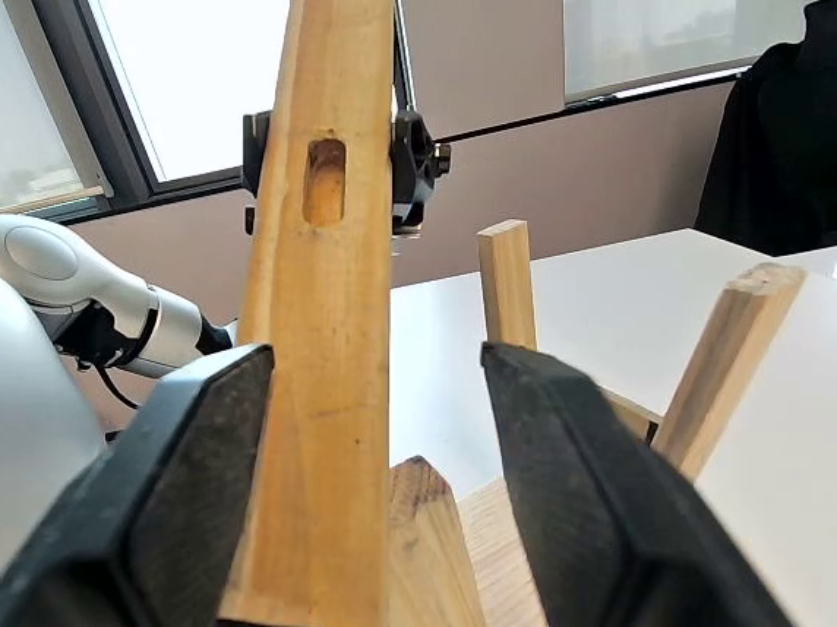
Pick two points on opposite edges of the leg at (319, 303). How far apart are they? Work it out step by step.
True span ≈ 4.0 cm
Edges: (245, 303), (390, 304)
Span in the image = sqrt((390 - 245)^2 + (304 - 303)^2) = 145 px
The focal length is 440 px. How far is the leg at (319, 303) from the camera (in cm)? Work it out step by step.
Distance = focal length * true span / span in the image = 440 * 4.0 / 145 = 12.1 cm
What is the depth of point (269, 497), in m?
0.10
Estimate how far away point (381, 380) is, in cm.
11.3
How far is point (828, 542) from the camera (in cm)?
30.5
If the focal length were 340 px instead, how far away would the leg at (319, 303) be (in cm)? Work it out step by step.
Distance = focal length * true span / span in the image = 340 * 4.0 / 145 = 9.4 cm
